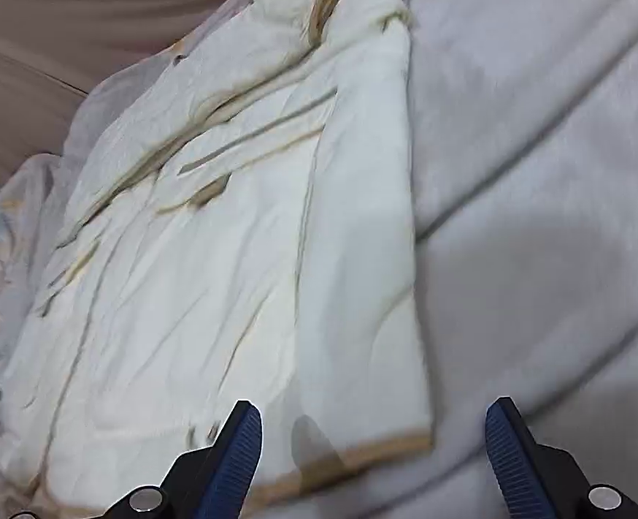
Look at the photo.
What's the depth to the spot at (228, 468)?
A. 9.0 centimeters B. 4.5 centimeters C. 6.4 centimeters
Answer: A. 9.0 centimeters
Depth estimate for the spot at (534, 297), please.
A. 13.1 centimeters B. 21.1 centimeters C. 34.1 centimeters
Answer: A. 13.1 centimeters
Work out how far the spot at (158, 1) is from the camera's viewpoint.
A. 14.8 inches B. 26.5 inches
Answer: B. 26.5 inches
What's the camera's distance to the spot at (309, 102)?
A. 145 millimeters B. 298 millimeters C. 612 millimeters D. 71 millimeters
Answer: B. 298 millimeters
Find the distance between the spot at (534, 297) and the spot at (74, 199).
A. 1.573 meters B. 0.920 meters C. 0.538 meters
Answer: C. 0.538 meters
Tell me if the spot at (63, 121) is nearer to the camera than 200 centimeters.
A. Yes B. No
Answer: A. Yes
